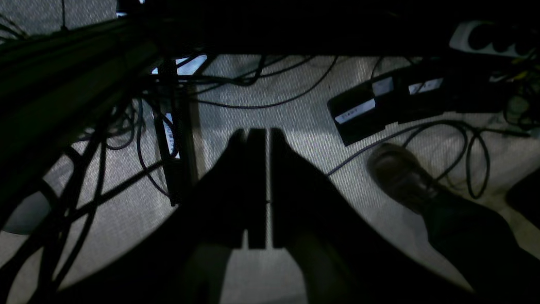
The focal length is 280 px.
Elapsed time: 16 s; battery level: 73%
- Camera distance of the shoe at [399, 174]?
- Looks like 0.458 meters.
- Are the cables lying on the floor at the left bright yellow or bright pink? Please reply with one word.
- Black
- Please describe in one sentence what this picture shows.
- The picture shows a dimly lit, pale textured floor with tangled dark cables, dark equipment around the edges, part of a person's leg and foot at the right, and a dark gripper in the foreground.
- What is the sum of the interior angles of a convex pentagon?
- The interior angles of a convex pentagon sum to 540 degrees.
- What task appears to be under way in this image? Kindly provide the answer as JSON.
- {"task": "unclear", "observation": "the gripper is over a floor area with cables and is not visibly holding anything"}
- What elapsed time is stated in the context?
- 16 seconds
